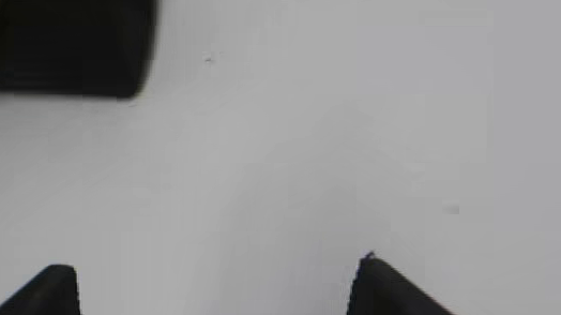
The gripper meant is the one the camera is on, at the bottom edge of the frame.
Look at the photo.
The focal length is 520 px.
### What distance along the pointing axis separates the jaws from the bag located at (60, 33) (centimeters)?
Around 26.7 cm to go.

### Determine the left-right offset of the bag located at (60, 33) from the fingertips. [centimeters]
I'd say 9.9 cm left.

